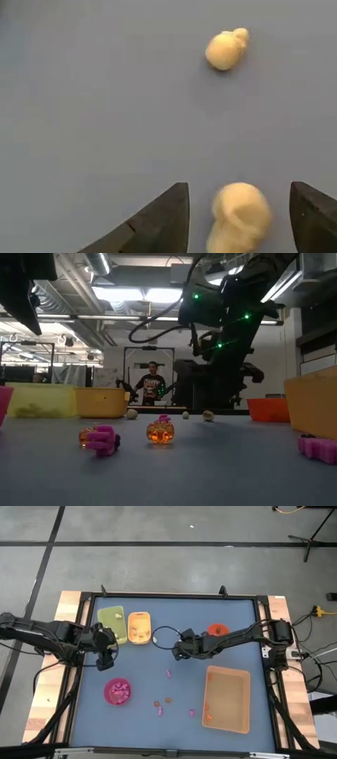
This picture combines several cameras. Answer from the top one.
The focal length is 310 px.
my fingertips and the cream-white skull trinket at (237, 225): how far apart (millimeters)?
13
